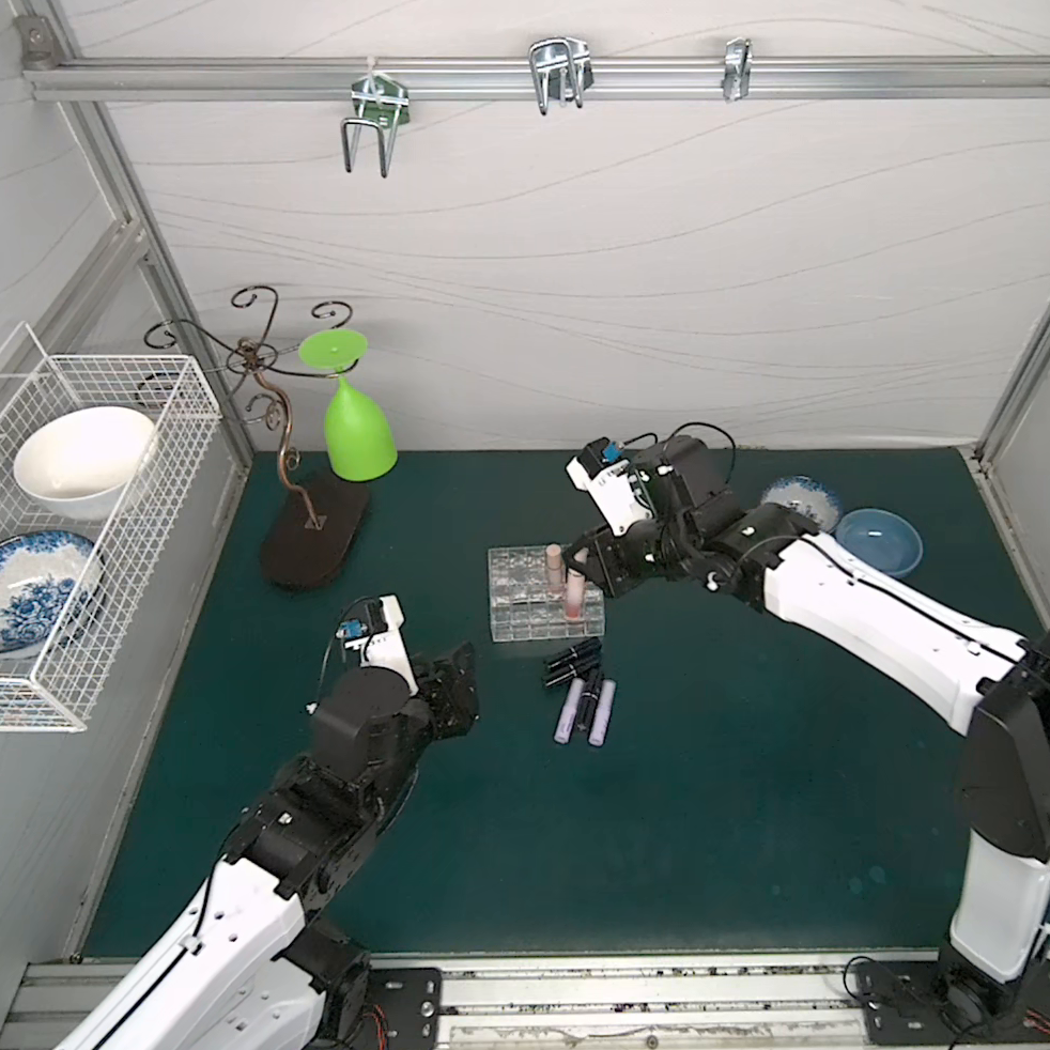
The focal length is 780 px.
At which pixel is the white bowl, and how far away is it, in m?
(80, 474), 0.747 m
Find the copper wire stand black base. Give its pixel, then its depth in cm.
(307, 540), 111.1 cm
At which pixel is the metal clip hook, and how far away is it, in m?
(737, 75), 0.798 m
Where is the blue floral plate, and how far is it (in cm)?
(13, 591), 65.6 cm
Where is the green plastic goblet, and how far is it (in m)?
(359, 445), 0.936 m
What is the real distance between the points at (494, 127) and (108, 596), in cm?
63.4
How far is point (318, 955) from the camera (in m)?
0.652
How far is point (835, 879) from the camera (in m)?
0.830
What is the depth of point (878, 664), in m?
0.562
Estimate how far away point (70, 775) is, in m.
0.848
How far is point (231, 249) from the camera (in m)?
0.991
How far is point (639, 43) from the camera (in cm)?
82.8
